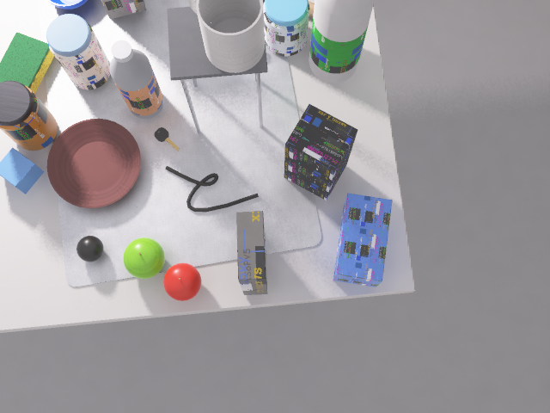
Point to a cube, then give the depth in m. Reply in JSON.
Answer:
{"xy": [20, 170], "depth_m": 1.155}

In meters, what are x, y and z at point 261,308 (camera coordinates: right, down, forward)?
(-0.039, 0.299, 2.069)

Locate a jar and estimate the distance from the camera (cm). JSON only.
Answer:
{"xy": [78, 51], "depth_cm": 110.6}

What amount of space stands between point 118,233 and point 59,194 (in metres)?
0.115

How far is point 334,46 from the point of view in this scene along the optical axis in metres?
1.107

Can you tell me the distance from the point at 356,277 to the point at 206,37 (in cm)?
43.2

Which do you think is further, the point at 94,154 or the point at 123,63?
the point at 94,154

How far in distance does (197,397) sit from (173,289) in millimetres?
998

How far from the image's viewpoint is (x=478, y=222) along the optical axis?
212.9cm

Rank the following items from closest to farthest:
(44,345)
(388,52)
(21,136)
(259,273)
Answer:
1. (259,273)
2. (21,136)
3. (44,345)
4. (388,52)

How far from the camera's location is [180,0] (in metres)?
1.280

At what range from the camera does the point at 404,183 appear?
2.159 m

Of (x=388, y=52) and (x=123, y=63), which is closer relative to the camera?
(x=123, y=63)

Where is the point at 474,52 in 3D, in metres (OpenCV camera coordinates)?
(0.641, -0.492, 2.262)

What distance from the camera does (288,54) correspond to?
1241 mm

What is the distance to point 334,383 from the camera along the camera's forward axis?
2018 millimetres

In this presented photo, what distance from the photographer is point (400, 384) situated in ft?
6.616

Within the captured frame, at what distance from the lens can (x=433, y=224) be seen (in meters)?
2.128

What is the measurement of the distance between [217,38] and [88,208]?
1.453 ft
